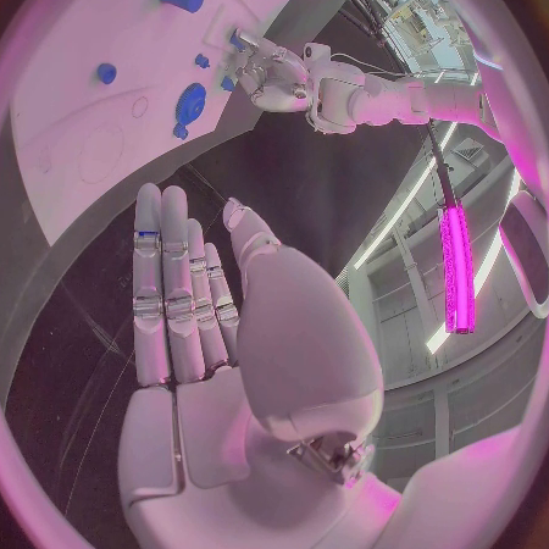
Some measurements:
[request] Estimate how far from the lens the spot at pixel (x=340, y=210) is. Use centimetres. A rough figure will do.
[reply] approx. 116cm
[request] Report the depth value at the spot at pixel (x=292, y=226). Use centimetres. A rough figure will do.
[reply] approx. 117cm
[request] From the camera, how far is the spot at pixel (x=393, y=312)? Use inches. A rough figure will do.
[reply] approx. 92in
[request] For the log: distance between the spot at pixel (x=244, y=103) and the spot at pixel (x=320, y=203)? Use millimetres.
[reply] approx. 836mm
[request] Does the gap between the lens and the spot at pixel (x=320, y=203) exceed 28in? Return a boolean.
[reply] true
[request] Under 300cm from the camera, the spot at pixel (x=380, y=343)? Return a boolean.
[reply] true
